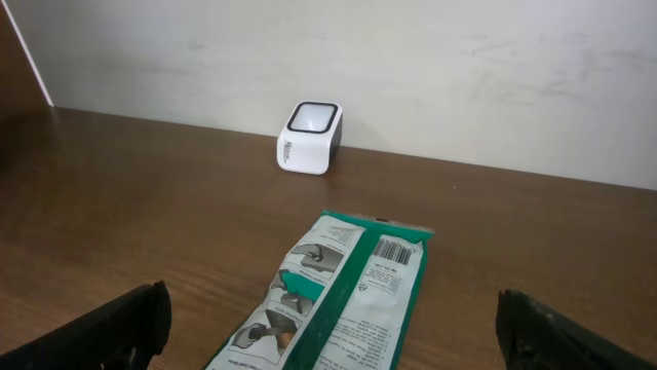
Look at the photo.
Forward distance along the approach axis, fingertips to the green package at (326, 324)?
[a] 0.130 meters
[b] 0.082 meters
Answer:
[a] 0.130 meters
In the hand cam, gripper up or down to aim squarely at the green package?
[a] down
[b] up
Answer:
[a] down
